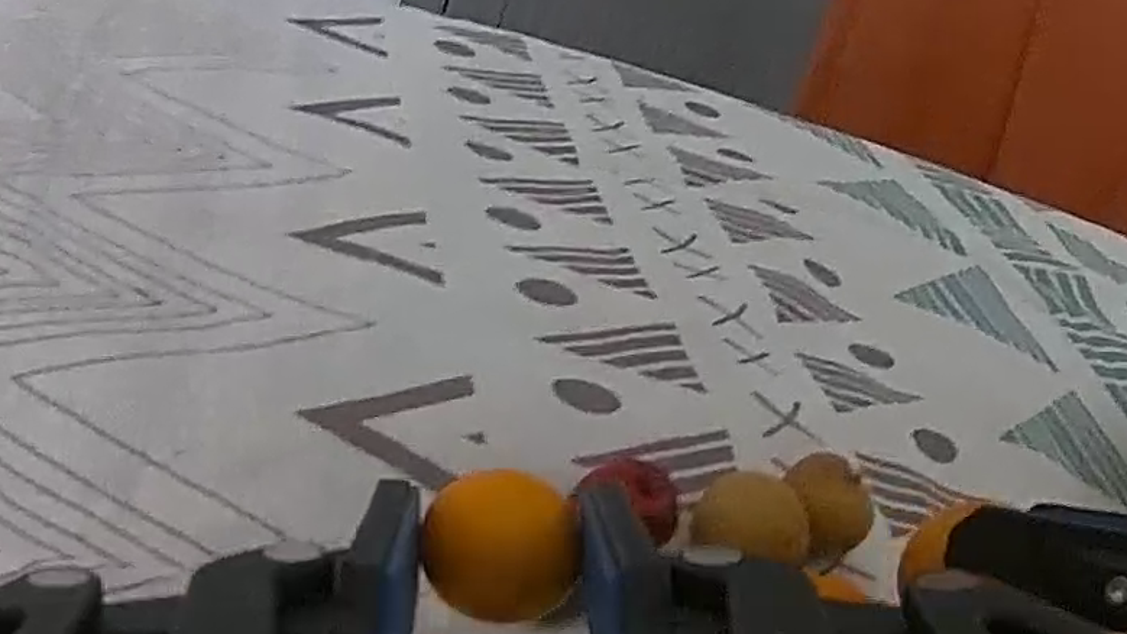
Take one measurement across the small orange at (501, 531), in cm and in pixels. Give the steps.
Physical size ≈ 2.0 cm
Endpoints: (501, 471), (501, 621)
Size in the image = 621 - 471 = 150 px
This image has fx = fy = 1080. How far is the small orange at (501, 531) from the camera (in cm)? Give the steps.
Distance from the camera = focal length · physical size / size in the image = 1080 · 2.0 / 150 = 14.4 cm
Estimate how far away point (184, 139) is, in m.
0.329
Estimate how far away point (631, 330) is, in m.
0.314
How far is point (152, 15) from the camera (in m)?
0.404
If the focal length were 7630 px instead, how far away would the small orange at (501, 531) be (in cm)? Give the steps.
Distance from the camera = focal length · physical size / size in the image = 7630 · 2.0 / 150 = 101.7 cm
